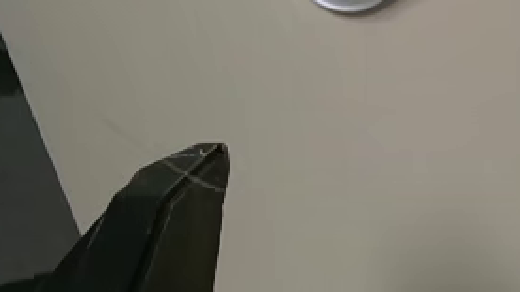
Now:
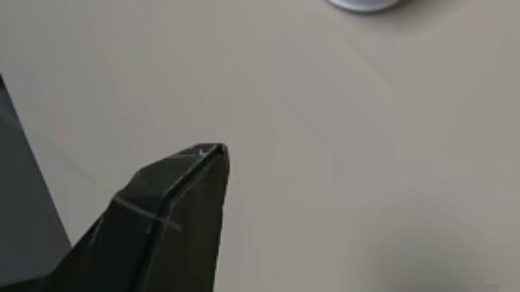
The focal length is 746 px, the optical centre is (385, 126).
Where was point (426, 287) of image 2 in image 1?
[408, 268]
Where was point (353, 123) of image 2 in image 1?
[342, 116]
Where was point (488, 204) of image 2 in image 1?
[467, 191]
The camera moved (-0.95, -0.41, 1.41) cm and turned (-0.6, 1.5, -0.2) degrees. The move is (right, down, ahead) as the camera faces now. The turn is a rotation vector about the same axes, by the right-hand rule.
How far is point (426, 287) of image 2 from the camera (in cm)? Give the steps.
Same point in image 1: (408, 268)
Lens distortion: small
Without the rotation = (408, 268) rotated by (0.6, -1.5, 0.2) degrees = (388, 260)
Shift in x = 388 - 426 = -38 px
Pixels from centre = 388 - 385 = 3 px
Depth = (focal length * move right - pixels from centre * move ahead) / shift = (746 * (-0.95) - 3 * 1.41) / (-38) = (-708.7 - 4.23) / (-38) = -712.93 / (-38) = 18.8 cm
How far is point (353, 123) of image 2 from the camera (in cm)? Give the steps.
Same point in image 1: (342, 116)
Lens distortion: small
Without the rotation = (342, 116) rotated by (0.6, -1.5, 0.2) degrees = (322, 108)
Shift in x = 322 - 353 = -31 px
Pixels from centre = 322 - 385 = -63 px
Depth = (focal length * move right - pixels from centre * move ahead) / shift = (746 * (-0.95) - (-63) * 1.41) / (-31) = (-708.7 - (-88.83)) / (-31) = -619.87 / (-31) = 20.0 cm
